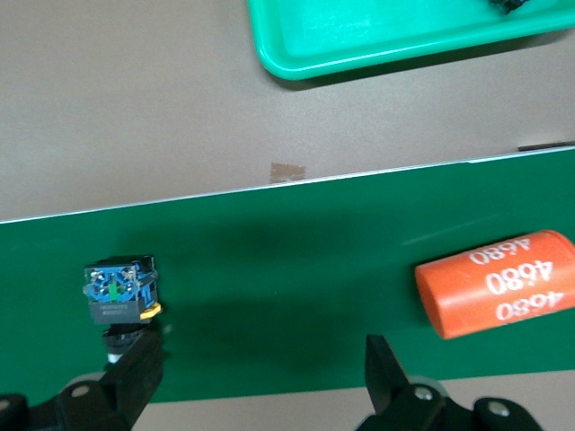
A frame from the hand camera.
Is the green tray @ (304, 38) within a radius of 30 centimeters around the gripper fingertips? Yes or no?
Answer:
Yes.
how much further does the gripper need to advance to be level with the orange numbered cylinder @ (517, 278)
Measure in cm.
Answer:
Still 3.4 centimeters.
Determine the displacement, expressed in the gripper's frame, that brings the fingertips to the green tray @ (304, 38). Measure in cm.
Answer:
The fingertips will meet the green tray @ (304, 38) after a gripper-frame move of 2.4 centimeters right, 18.9 centimeters up and 13.6 centimeters forward.
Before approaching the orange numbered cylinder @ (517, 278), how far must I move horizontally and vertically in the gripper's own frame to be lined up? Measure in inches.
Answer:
The in-plane displacement from the gripper axis to the orange numbered cylinder @ (517, 278) amounts to 5.5 inches right and 0.8 inches up.
